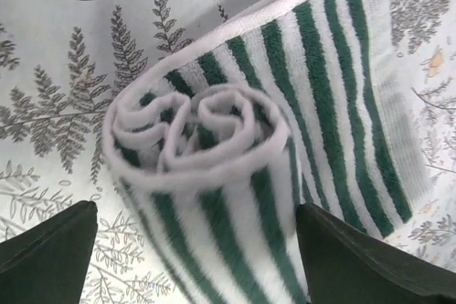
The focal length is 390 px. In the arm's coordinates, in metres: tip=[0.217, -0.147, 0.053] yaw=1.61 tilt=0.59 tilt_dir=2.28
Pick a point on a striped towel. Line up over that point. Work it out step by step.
Striped towel: pixel (202, 139)
Going straight down, the gripper lands at: (195, 211)
Gap right in the image ~ 0.003 m
Gap up in the image ~ 0.029 m
Image right, in the arm's axes = (cos(yaw), sin(yaw)) = (cos(1.61), sin(1.61)) = (-0.039, 0.999)
Image up, in the arm's axes = (-sin(yaw), cos(yaw)) = (-0.999, -0.039)
Move = gap right * image right + gap up * image up = 0.003 * (-0.039, 0.999) + 0.029 * (-0.999, -0.039) = (-0.029, 0.002) m
Target = tip + move = (0.217, -0.147) + (-0.029, 0.002) = (0.188, -0.145) m
Length of the move = sqrt((-0.029)**2 + 0.002**2) = 0.029 m
Lined up to begin with (within 0.02 m)? 0.029 >= 0.02, so no
